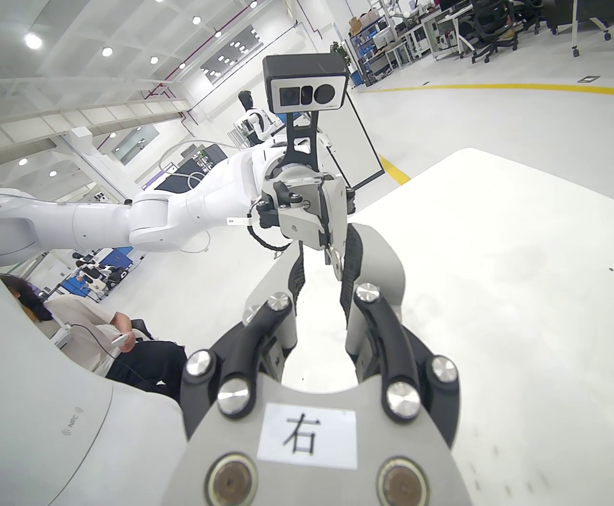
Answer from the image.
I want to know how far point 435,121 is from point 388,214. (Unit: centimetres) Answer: around 271.2cm
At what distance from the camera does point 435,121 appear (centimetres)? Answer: around 257.2cm
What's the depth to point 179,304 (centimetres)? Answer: around 285.2cm
